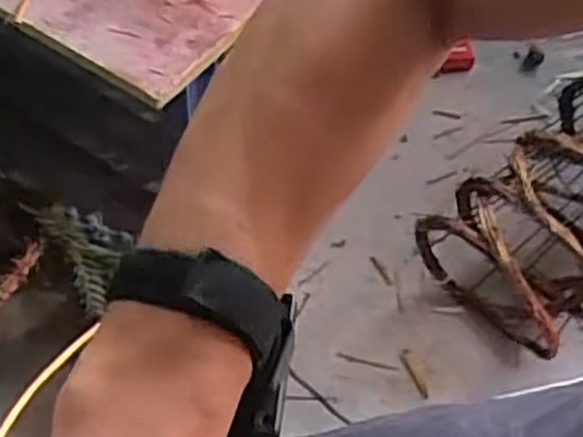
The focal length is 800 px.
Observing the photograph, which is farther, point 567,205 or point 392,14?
point 567,205

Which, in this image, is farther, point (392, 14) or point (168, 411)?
point (392, 14)

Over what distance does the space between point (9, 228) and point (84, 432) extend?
0.575m

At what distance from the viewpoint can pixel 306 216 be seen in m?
0.325

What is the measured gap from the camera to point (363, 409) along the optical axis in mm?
889

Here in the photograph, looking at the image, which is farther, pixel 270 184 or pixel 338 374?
pixel 338 374

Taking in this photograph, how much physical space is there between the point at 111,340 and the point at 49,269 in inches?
26.24

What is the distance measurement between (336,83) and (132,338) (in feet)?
0.421

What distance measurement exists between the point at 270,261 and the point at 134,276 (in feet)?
0.172

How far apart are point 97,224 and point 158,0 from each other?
1.074 ft

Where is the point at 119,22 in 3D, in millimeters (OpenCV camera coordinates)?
(-125, -142, 575)

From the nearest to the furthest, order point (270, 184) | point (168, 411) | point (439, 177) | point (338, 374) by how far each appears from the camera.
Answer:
1. point (168, 411)
2. point (270, 184)
3. point (338, 374)
4. point (439, 177)

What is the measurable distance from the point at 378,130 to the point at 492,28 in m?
0.062

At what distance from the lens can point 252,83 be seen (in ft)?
1.026

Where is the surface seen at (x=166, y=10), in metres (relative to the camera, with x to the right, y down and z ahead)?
(-0.093, -0.155, 0.591)

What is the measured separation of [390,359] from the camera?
0.932 metres

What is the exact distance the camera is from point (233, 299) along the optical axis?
0.290 meters

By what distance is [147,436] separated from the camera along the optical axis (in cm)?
27.3

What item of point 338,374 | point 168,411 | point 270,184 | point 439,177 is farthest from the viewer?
point 439,177

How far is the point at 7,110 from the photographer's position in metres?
1.014

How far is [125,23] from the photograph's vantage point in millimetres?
577

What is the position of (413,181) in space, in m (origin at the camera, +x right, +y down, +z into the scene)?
(0.160, -0.048, 1.060)

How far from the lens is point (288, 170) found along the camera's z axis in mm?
314
